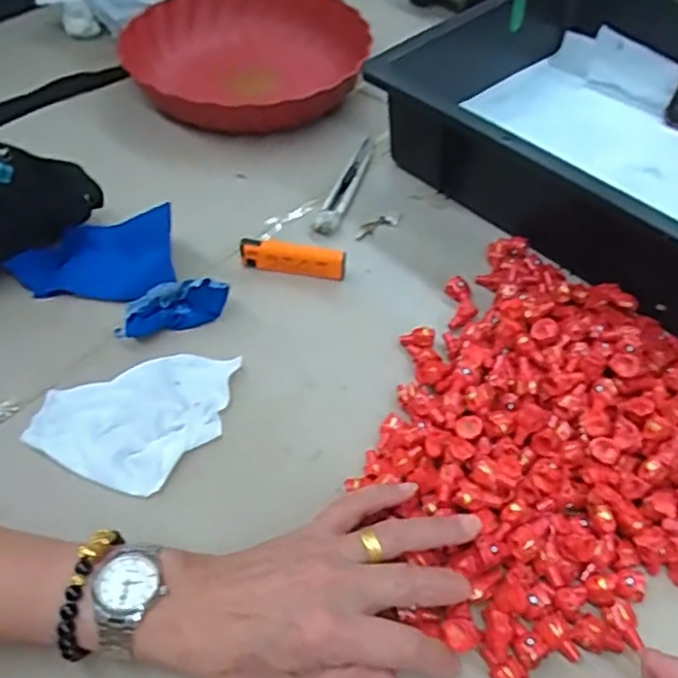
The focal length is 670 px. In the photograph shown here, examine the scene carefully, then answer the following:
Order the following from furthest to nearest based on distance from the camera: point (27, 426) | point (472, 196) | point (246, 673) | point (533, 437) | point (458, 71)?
point (458, 71) > point (472, 196) > point (27, 426) > point (533, 437) > point (246, 673)

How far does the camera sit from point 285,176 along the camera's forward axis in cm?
60.5

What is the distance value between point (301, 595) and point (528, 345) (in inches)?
8.77

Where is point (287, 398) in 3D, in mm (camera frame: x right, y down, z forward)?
(-33, 40, 448)

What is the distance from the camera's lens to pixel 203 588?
13.05 inches

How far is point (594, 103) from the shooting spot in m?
0.66

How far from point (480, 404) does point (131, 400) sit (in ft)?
0.74

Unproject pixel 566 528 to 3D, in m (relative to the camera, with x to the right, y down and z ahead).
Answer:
(0.133, 0.110, 0.375)

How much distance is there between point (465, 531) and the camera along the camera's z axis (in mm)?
354

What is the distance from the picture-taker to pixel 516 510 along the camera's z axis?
36.8cm

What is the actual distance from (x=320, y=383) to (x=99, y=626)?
0.20m

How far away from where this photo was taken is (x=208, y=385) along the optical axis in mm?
448

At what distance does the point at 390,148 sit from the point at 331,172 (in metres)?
0.08

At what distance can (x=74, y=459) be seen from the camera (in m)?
0.42

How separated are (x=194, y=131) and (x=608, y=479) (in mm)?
475

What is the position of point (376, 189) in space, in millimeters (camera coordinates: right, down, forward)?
(35, -131, 592)

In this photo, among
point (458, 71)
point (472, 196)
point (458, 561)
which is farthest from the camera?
point (458, 71)

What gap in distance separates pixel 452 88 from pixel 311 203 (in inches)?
7.24

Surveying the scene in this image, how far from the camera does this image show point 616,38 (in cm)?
67.1

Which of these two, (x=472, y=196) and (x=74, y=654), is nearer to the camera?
(x=74, y=654)

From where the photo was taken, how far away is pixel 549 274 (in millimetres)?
502

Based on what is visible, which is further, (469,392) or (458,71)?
(458,71)
